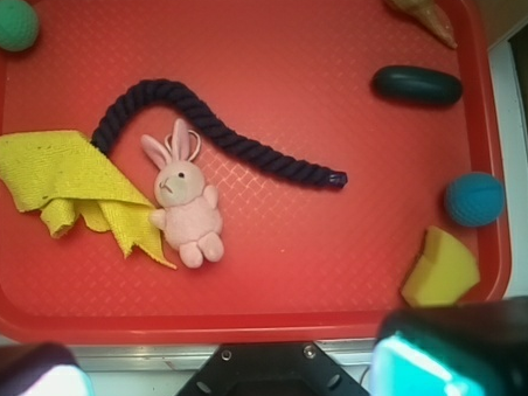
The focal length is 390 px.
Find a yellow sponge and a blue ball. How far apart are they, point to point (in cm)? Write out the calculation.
Yellow sponge: at (440, 269), depth ≈ 27.6 cm
Blue ball: at (476, 199), depth ≈ 27.5 cm
Difference across the image ≈ 5.7 cm
Depth difference = 27.6 - 27.5 = 0.1 cm
Straight-line distance = √(difference across the image² + depth difference²) = √(5.7² + 0.1²) = 5.7 cm
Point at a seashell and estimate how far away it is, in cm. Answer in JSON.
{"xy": [417, 1], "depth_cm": 31.3}
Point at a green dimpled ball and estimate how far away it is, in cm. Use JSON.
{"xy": [12, 23], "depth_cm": 29.3}
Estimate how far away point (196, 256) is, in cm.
27.1
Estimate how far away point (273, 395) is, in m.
0.24
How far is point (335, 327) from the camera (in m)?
0.28
